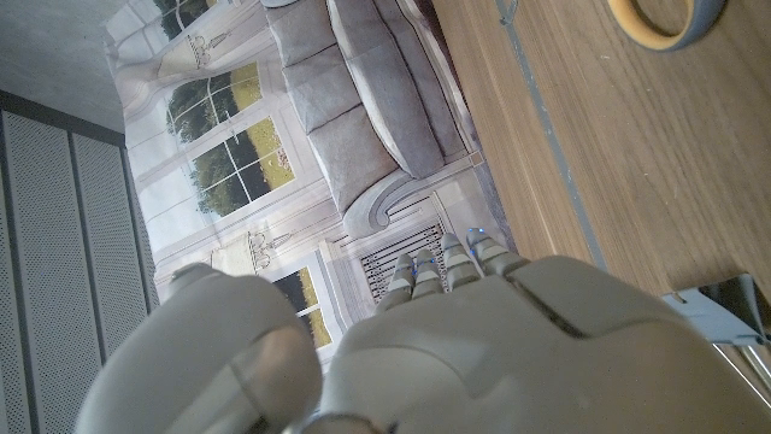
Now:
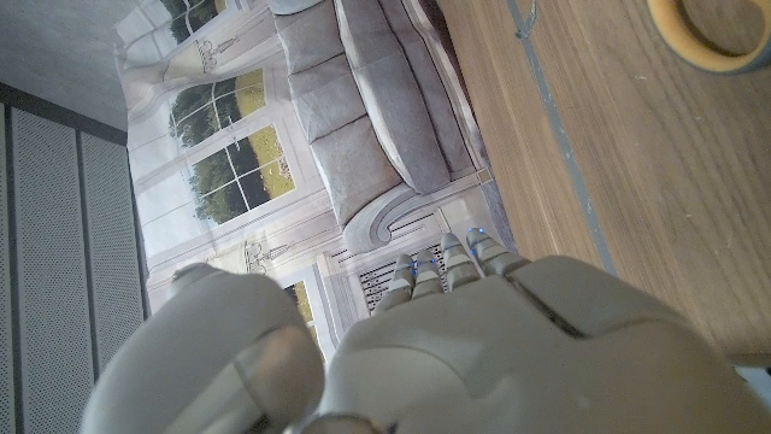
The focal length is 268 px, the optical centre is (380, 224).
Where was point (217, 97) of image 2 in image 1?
[213, 92]
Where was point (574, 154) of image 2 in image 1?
[554, 130]
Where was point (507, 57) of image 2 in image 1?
[494, 42]
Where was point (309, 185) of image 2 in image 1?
[308, 174]
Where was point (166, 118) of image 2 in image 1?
[163, 115]
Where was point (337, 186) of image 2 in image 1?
[336, 174]
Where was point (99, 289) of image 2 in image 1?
[102, 289]
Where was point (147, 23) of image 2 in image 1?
[137, 20]
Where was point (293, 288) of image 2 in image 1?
[297, 274]
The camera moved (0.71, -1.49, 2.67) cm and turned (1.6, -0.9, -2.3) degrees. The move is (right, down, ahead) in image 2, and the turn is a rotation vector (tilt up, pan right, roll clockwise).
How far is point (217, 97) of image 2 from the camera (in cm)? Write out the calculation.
In image 1: (213, 92)
Lens distortion: small, but non-square pixels can throw off triangulation
Depth ≈ 69.0 cm
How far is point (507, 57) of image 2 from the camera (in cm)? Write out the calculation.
In image 1: (494, 42)
Lens distortion: small, but non-square pixels can throw off triangulation
Depth ≈ 35.0 cm
